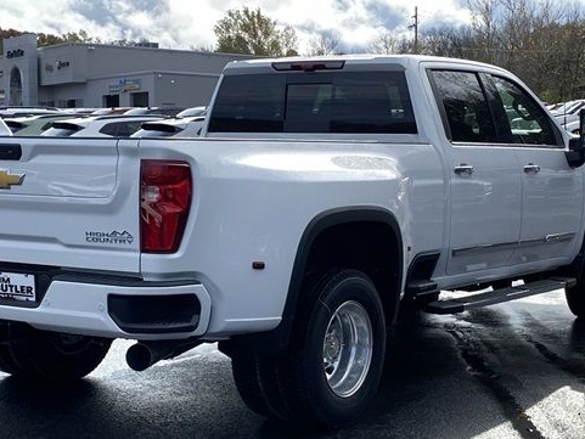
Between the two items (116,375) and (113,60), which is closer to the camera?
(116,375)

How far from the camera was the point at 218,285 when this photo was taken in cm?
481

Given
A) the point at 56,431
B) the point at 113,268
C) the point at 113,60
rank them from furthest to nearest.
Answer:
the point at 113,60, the point at 56,431, the point at 113,268

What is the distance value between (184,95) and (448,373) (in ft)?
191

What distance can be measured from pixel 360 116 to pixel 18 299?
280 centimetres

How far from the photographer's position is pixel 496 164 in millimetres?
6948

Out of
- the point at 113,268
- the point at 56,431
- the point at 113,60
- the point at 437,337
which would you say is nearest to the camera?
the point at 113,268

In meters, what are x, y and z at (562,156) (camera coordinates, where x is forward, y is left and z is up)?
(7.84, -2.08, 0.49)

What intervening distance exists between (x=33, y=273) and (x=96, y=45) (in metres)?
65.2

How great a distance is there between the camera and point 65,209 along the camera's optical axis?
4899 millimetres

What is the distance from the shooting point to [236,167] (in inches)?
190

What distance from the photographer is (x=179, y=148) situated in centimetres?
463

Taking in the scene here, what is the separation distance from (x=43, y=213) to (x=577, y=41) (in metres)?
62.0

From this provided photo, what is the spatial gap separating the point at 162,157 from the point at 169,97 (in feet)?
194

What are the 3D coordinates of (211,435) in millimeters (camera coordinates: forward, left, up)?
(5554, 449, -1191)

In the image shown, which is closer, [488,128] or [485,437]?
[485,437]

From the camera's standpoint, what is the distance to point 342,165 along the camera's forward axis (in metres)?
5.48

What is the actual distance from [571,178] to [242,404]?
3.34 m

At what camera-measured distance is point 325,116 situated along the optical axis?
698cm

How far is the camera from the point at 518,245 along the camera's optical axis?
730 centimetres

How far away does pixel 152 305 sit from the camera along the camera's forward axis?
470cm

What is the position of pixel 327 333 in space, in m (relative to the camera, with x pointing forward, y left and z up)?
(5.60, -0.19, -0.63)
